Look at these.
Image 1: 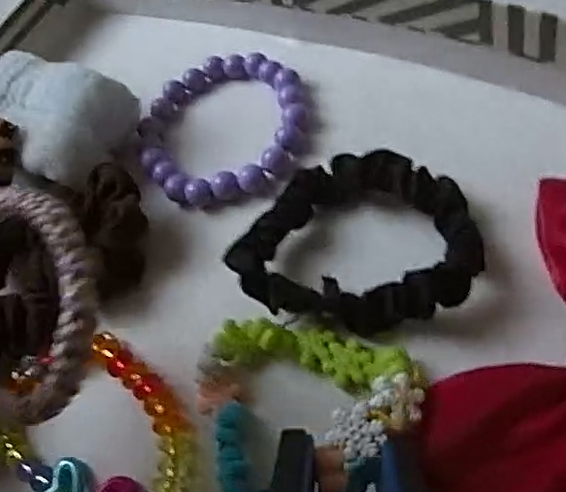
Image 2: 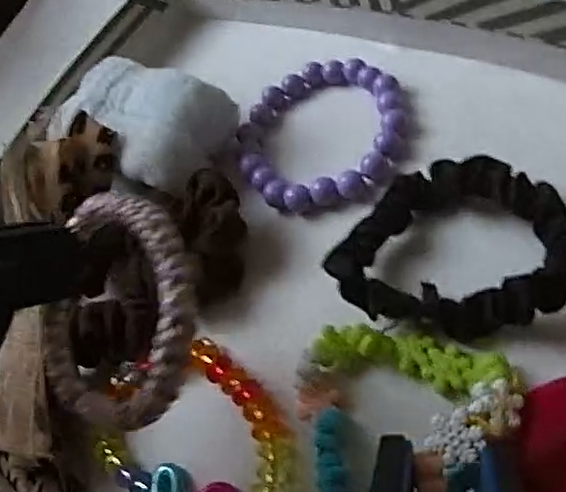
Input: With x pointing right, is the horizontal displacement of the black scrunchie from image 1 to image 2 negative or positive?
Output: positive
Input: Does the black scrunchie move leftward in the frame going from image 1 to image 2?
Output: no
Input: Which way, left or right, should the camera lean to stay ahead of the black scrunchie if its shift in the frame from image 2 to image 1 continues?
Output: left
